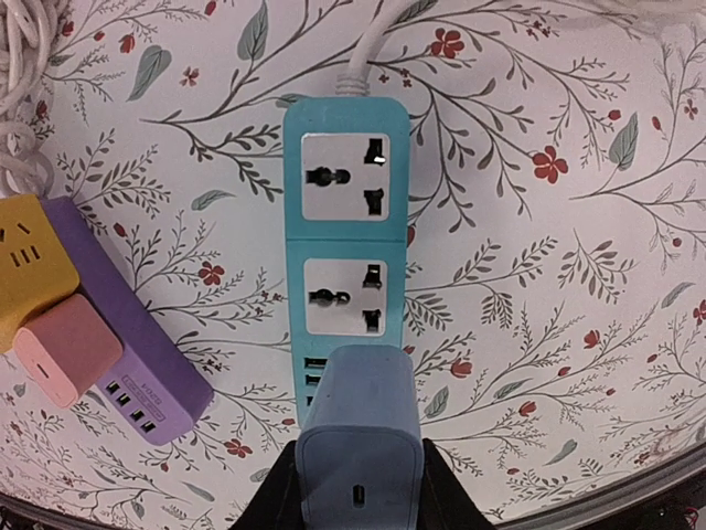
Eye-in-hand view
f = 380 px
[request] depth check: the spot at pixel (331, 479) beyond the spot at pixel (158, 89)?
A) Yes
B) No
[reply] B
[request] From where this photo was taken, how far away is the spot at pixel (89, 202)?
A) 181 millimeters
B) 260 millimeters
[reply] A
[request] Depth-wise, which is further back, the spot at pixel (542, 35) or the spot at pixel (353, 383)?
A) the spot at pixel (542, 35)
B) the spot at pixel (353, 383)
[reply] A
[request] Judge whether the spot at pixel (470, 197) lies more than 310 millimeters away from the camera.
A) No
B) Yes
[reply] A
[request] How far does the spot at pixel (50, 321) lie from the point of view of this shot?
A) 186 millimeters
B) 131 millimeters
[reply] B
